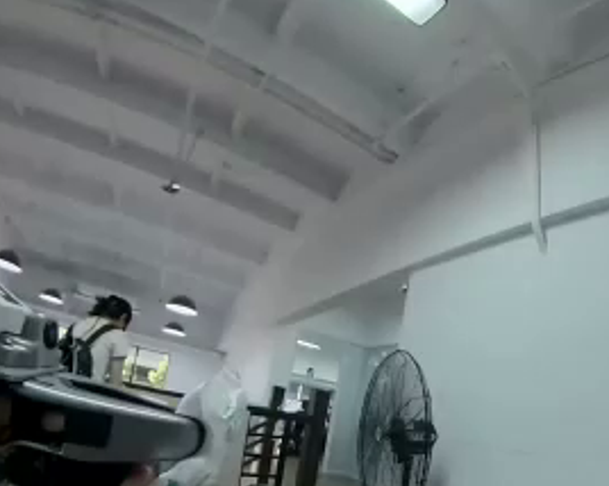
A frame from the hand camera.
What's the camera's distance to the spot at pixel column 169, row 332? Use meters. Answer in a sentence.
In camera coordinates, the spot at pixel column 169, row 332 has a depth of 6.400 meters.
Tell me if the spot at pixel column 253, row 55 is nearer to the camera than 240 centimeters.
no
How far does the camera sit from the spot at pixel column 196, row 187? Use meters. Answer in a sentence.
In this image, the depth of the spot at pixel column 196, row 187 is roughly 4.881 meters.
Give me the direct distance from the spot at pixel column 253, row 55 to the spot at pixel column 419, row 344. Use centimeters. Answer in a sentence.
The spot at pixel column 253, row 55 and the spot at pixel column 419, row 344 sit about 276.2 centimeters from each other.
